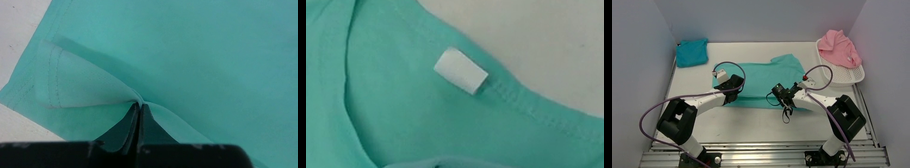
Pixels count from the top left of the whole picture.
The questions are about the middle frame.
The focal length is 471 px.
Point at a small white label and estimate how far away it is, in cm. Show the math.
Position in the image: (460, 70)
Edges: (439, 56), (482, 84)
Size in the image = sqrt((482 - 439)^2 + (84 - 56)^2) = 51 px
Real size ≈ 2.7 cm
Depth = focal length * real size / size in the image = 471 * 2.7 / 51 = 24.9 cm
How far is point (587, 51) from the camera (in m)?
0.232
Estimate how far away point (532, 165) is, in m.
0.218
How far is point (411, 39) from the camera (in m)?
0.252
